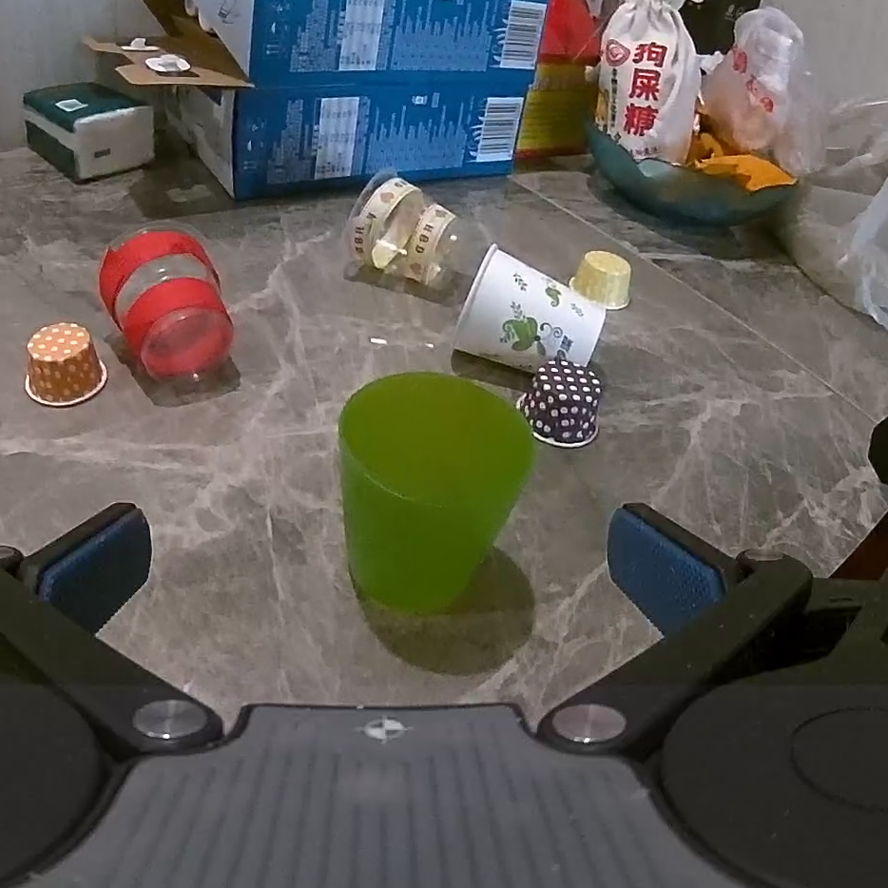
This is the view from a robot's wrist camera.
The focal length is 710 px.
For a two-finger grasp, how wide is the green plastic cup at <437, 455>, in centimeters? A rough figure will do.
6 centimeters
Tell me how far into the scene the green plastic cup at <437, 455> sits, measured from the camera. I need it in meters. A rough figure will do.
0.26 meters
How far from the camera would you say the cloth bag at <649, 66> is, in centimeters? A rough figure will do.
59 centimeters
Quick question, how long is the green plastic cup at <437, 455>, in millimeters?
95 millimeters
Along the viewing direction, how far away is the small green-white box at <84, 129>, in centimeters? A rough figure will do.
56 centimeters
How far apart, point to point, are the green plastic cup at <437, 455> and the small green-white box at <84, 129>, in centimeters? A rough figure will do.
48 centimeters
